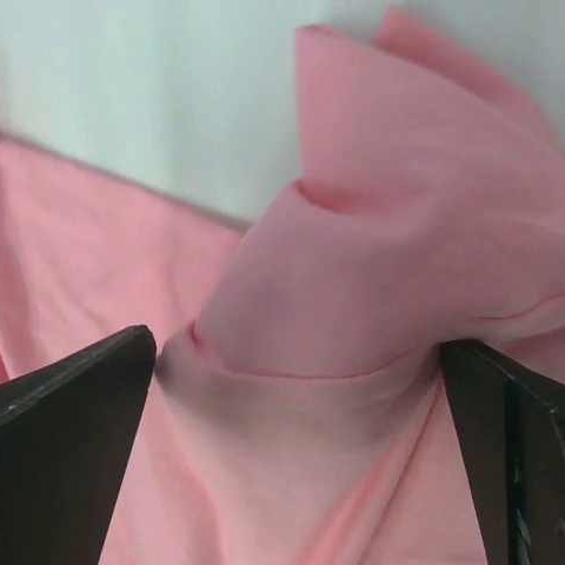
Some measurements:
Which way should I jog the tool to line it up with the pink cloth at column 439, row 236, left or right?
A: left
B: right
B: right
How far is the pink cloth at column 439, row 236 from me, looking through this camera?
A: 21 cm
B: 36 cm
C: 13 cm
C: 13 cm
